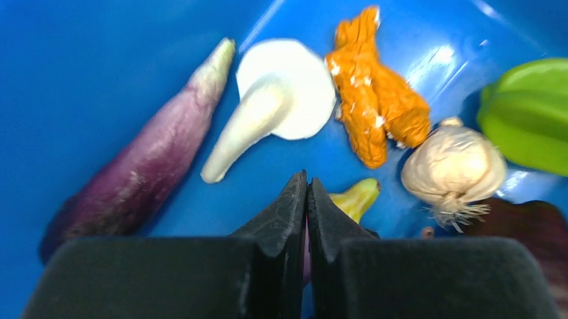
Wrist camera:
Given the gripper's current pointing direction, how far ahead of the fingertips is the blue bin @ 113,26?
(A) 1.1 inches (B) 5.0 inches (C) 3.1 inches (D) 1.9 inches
(D) 1.9 inches
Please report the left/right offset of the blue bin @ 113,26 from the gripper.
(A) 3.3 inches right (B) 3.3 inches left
(B) 3.3 inches left
